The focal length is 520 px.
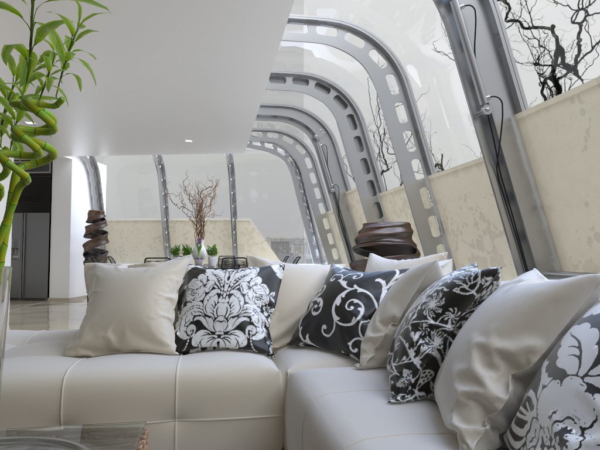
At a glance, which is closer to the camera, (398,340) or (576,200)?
(398,340)

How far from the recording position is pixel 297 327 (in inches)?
106

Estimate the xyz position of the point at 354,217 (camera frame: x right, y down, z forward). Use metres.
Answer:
(0.85, -0.12, 8.02)

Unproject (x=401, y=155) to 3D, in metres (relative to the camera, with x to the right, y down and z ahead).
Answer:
(1.01, -0.69, 5.17)

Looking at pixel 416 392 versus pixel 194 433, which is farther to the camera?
pixel 194 433

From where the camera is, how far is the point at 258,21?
14.2 feet

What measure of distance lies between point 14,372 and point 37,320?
19.5 ft

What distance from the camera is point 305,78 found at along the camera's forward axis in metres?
6.64

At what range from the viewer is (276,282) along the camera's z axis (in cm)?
282

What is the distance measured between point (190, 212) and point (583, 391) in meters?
11.1

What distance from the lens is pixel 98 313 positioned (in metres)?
2.57

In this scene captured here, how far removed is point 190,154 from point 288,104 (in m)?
3.90

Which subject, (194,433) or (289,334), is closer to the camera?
(194,433)

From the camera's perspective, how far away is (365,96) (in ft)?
20.6

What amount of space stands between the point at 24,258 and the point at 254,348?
979 centimetres

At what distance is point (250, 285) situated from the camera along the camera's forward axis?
8.90 feet

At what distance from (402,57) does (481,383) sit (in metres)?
4.28

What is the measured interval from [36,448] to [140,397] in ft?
2.37

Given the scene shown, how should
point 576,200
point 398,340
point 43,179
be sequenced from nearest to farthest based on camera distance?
point 398,340 < point 576,200 < point 43,179

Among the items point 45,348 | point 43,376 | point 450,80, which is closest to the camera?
point 43,376

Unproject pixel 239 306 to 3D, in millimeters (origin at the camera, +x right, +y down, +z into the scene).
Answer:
(-305, 411, 2614)

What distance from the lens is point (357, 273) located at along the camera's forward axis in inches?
105

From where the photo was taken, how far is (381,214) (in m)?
6.79
